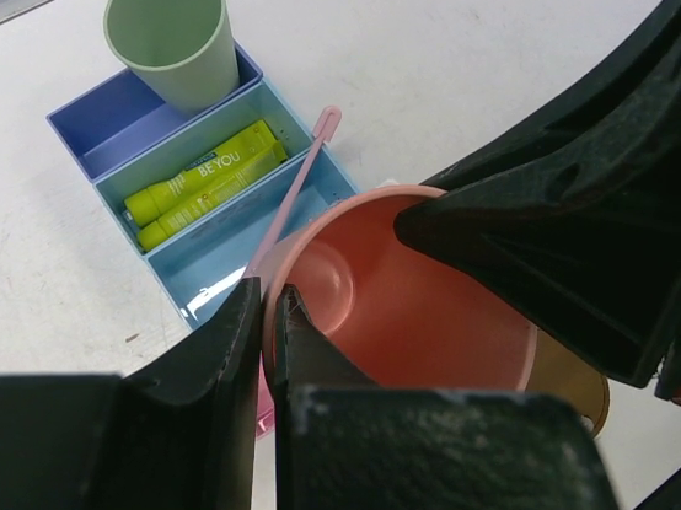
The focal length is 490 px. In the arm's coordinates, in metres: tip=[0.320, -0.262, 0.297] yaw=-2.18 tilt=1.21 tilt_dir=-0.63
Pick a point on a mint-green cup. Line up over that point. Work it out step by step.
Mint-green cup: at (169, 28)
Where the gripper would land: (270, 293)
Offset right in the picture ≈ -0.085 m
Offset up in the picture ≈ 0.253 m
Picture right, in the arm's axes = (cos(yaw), sin(yaw)) = (cos(-2.18), sin(-2.18)) = (-0.572, -0.820)
Picture up, in the arm's axes = (-sin(yaw), cos(yaw)) = (0.820, -0.572)
Move = offset right × picture right + offset up × picture up = -0.085 × (-0.572, -0.820) + 0.253 × (0.820, -0.572) = (0.256, -0.075) m
Goal = tip + move = (0.320, -0.262) + (0.256, -0.075) = (0.576, -0.337) m
Length of the move = √(0.256² + (-0.075)²) = 0.267 m
Lined up to begin with (within 0.02 m)? 0.267 ≥ 0.02, so no
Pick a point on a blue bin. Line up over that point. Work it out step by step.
Blue bin: at (105, 128)
Where the gripper would land: (270, 293)
Offset right in the picture ≈ -0.152 m
Offset up in the picture ≈ 0.202 m
Picture right, in the arm's axes = (cos(yaw), sin(yaw)) = (cos(-2.18), sin(-2.18)) = (-0.572, -0.820)
Picture up, in the arm's axes = (-sin(yaw), cos(yaw)) = (0.820, -0.572)
Move = offset right × picture right + offset up × picture up = -0.152 × (-0.572, -0.820) + 0.202 × (0.820, -0.572) = (0.253, 0.009) m
Goal = tip + move = (0.320, -0.262) + (0.253, 0.009) = (0.573, -0.253) m
Length of the move = √(0.253² + 0.009²) = 0.253 m
Lined up to begin with (within 0.02 m)? 0.253 ≥ 0.02, so no
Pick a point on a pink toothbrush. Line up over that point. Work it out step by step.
Pink toothbrush: at (299, 176)
Where the gripper would land: (270, 293)
Offset right in the picture ≈ 0.024 m
Offset up in the picture ≈ 0.139 m
Picture right, in the arm's axes = (cos(yaw), sin(yaw)) = (cos(-2.18), sin(-2.18)) = (-0.572, -0.820)
Picture up, in the arm's axes = (-sin(yaw), cos(yaw)) = (0.820, -0.572)
Move = offset right × picture right + offset up × picture up = 0.024 × (-0.572, -0.820) + 0.139 × (0.820, -0.572) = (0.100, -0.099) m
Goal = tip + move = (0.320, -0.262) + (0.100, -0.099) = (0.420, -0.361) m
Length of the move = √(0.100² + (-0.099)²) = 0.141 m
Lined up to begin with (within 0.02 m)? 0.141 ≥ 0.02, so no
